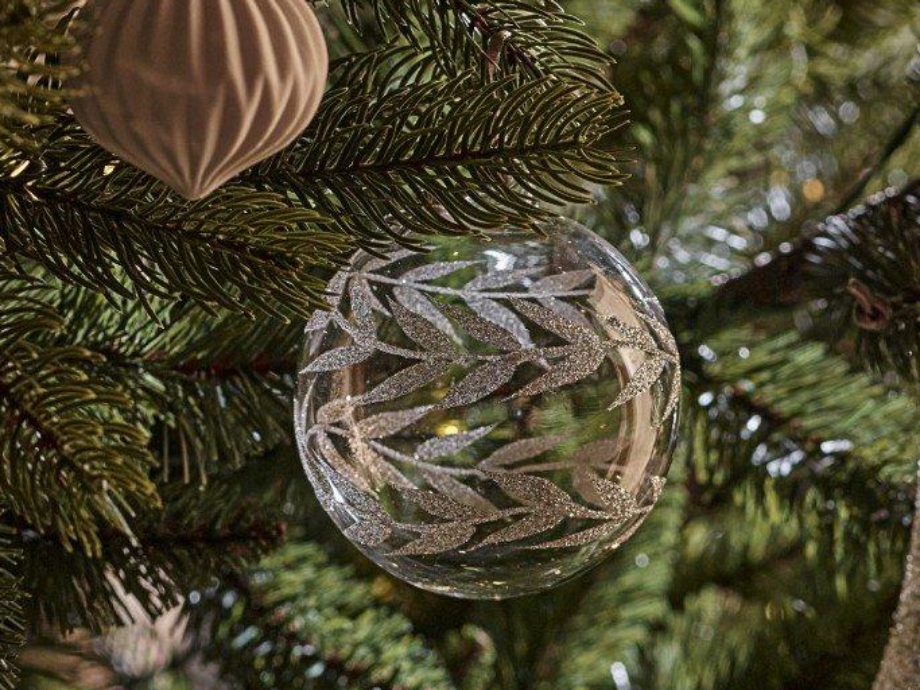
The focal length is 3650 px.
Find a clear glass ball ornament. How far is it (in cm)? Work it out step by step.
Location: (489, 407)
Endpoints: (301, 452), (675, 361)
Size in the image = sqrt((675 - 301)^2 + (452 - 361)^2) = 385 px
Real size ≈ 8.6 cm
Depth = focal length * real size / size in the image = 3650 * 8.6 / 385 = 81.5 cm
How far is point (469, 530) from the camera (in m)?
0.818
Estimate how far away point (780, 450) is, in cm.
101.4
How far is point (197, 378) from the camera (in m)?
0.876
